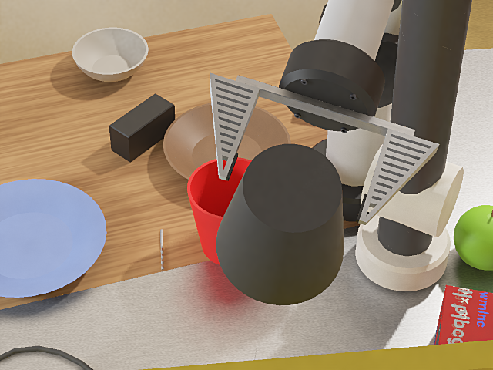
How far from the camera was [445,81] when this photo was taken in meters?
0.94

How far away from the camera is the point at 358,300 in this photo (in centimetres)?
111.4

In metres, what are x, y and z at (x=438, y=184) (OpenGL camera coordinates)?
(0.181, 0.000, -1.040)

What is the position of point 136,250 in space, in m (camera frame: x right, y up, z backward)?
(-0.115, -0.069, -1.157)

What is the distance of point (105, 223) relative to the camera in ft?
3.80

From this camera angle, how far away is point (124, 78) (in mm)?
1333

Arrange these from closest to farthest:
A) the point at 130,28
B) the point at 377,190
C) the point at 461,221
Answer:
1. the point at 377,190
2. the point at 461,221
3. the point at 130,28

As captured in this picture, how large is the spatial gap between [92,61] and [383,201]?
28.58 inches

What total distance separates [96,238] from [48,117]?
0.22 m

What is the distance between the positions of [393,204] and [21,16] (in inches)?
34.21

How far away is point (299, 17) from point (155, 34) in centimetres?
23.3

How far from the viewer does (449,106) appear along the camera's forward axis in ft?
3.17

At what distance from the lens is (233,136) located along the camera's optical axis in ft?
2.41

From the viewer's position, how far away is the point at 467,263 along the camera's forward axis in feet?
3.71

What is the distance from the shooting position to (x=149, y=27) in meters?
1.76

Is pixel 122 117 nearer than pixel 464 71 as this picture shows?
Yes

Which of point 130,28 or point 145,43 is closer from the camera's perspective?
point 145,43
